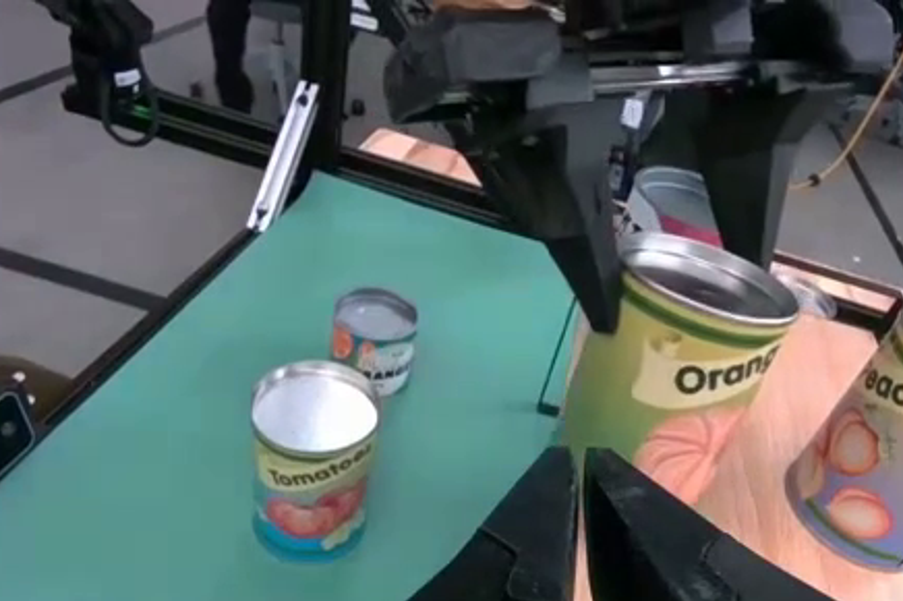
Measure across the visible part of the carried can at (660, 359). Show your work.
Actual size ~ 6.0 cm
Opposite edges: (591, 334), (755, 394)
Size in pixels = sqrt((755 - 591)**2 + (394 - 334)**2) = 175 px
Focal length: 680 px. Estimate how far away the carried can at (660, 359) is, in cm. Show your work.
Distance from the camera = focal length * actual size / size in pixels = 680 * 6.0 / 175 = 23.3 cm
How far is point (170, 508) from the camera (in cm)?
39.2
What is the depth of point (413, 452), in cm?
46.8
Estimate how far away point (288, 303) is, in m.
0.555
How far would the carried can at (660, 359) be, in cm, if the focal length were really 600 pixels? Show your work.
Distance from the camera = focal length * actual size / size in pixels = 600 * 6.0 / 175 = 20.6 cm
